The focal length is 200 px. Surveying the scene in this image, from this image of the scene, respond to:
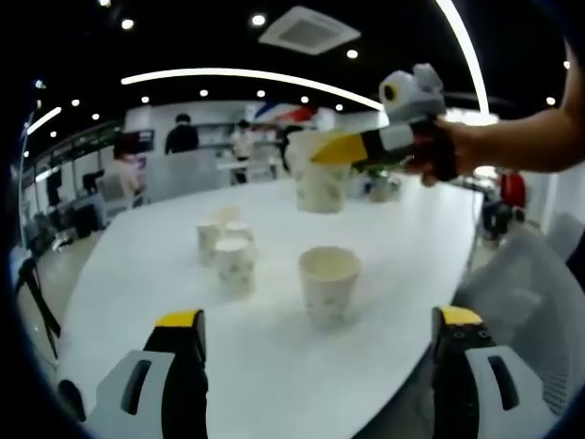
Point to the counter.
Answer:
[123, 276]

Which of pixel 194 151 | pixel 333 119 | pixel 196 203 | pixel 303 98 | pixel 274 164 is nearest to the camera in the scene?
pixel 196 203

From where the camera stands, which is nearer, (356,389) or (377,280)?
(356,389)

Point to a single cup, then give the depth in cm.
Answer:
(328, 286), 19.4 cm

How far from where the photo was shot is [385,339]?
197mm

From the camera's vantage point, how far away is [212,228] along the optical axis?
0.360 metres

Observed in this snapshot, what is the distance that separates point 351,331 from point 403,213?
564 millimetres

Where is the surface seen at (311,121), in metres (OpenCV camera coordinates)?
(0.537, -3.026, 5.663)

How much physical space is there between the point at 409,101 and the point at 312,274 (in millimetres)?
232

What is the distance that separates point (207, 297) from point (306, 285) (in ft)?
0.593

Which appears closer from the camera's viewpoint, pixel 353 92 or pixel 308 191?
pixel 308 191

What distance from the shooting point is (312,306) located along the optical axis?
0.219 metres

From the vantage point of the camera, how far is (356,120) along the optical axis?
554.6 centimetres

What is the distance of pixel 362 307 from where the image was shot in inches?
10.16

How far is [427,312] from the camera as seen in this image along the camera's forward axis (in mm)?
224

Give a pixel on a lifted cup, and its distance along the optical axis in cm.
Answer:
[321,179], 19.0 cm

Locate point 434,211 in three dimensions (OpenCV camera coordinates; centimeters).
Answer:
(58.3, -4.0, 68.1)

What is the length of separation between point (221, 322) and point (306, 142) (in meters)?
0.249

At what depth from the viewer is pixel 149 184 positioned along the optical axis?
0.906 metres

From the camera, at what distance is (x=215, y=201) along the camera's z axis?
86.9cm
